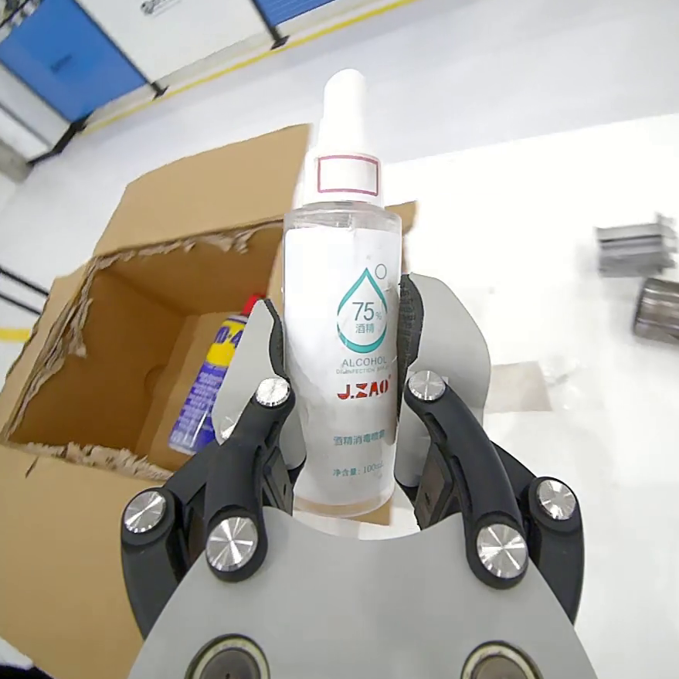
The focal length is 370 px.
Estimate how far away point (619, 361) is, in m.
0.33
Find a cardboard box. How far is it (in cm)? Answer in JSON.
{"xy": [111, 358], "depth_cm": 46.0}
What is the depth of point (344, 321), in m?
0.10
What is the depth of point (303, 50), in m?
2.56
